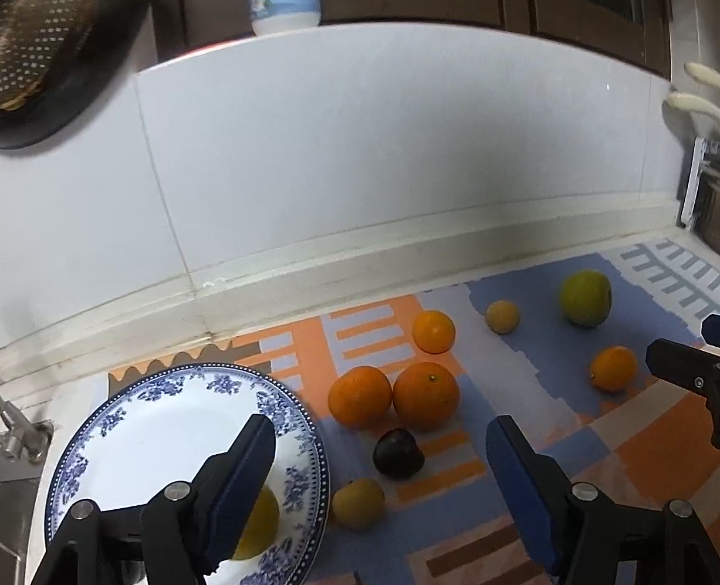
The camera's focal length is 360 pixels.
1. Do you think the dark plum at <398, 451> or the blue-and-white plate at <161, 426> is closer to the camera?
dark plum
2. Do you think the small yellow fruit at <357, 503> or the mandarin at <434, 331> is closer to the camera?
small yellow fruit
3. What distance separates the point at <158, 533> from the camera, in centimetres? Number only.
5.5
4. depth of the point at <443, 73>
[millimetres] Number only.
267
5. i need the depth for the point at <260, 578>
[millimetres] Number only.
128
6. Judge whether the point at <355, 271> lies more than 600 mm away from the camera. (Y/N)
N
